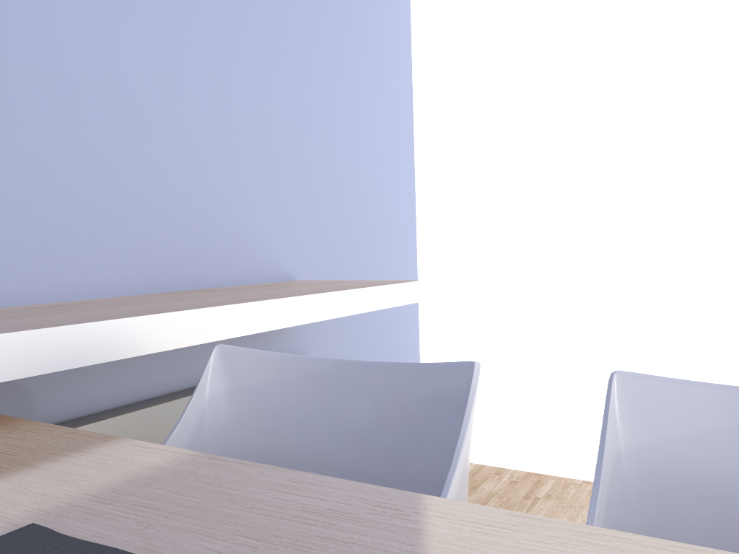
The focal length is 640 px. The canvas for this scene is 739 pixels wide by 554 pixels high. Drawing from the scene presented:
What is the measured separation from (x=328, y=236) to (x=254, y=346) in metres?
0.52

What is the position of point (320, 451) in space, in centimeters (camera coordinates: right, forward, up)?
(-7, 94, -26)

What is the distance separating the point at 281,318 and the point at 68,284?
0.49 metres

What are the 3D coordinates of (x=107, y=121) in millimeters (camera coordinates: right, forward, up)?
(-606, 1480, 360)

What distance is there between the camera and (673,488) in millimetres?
675

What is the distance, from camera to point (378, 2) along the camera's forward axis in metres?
2.56

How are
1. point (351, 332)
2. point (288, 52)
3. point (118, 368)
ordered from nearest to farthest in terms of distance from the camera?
point (118, 368) → point (288, 52) → point (351, 332)

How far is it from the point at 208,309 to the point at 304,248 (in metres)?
1.02

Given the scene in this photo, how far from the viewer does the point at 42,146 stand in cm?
134

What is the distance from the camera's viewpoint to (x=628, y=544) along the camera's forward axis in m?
0.45

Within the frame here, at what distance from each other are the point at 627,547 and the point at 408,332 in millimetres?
2324

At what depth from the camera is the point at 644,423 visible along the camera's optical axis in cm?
69

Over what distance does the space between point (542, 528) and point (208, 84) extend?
1.57 metres

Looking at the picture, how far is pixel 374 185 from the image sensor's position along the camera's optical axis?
253 centimetres

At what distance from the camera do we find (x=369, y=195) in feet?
8.17

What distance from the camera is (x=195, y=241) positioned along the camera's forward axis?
1711mm

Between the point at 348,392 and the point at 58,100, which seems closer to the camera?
the point at 348,392

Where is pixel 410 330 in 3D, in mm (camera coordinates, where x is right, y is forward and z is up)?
(177, 2786, -231)

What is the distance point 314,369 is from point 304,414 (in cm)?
7

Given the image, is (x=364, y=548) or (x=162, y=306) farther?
(x=162, y=306)

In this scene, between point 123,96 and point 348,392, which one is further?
point 123,96

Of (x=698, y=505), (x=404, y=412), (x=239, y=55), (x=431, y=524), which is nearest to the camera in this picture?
(x=431, y=524)

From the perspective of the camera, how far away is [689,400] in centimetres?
69
